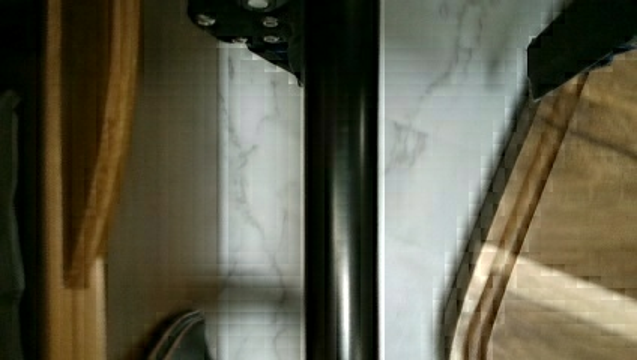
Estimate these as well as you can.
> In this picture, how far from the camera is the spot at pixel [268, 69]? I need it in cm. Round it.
21 cm
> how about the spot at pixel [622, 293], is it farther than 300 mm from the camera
Nope
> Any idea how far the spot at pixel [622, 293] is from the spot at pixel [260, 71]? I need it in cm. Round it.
18 cm
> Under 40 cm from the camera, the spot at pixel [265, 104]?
Yep
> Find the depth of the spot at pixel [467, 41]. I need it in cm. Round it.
21 cm
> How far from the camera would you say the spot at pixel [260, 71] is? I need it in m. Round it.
0.21 m
